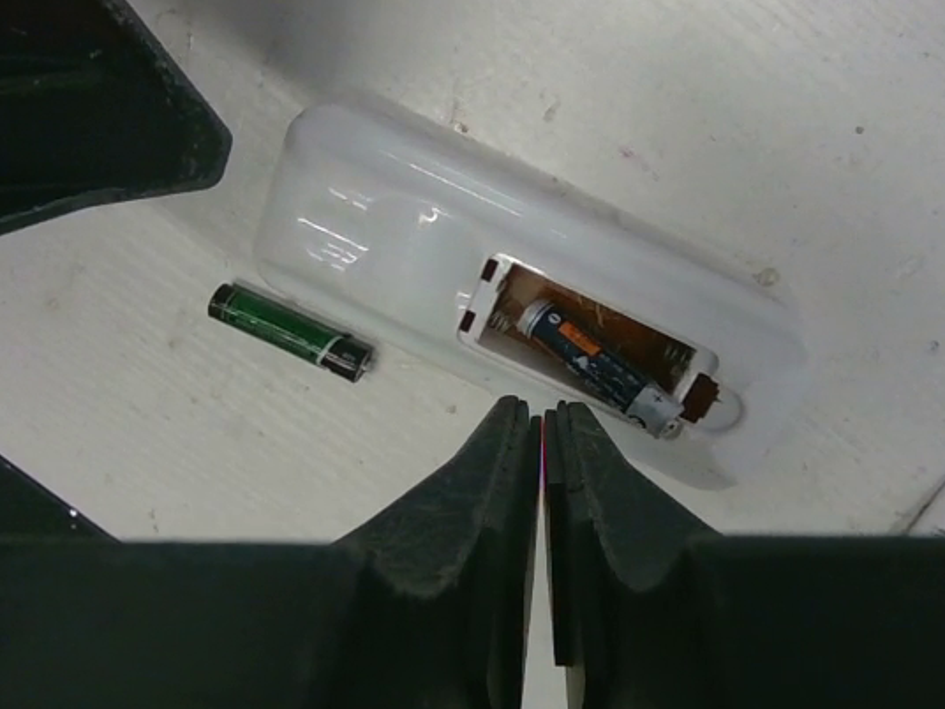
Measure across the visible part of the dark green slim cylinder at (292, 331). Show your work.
Physical size ≈ 4.4 cm
Edge pixels: (213, 295), (369, 366)
Size in pixels = √((369 - 213)² + (366 - 295)²) = 171 px
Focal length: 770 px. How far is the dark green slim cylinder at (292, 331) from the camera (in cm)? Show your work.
Depth = focal length · physical size / size in pixels = 770 · 4.4 / 171 = 19.8 cm
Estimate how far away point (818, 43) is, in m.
0.166
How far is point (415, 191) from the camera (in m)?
0.168
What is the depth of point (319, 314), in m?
0.202
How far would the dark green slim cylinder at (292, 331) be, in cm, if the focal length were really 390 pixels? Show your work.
Depth = focal length · physical size / size in pixels = 390 · 4.4 / 171 = 10.0 cm
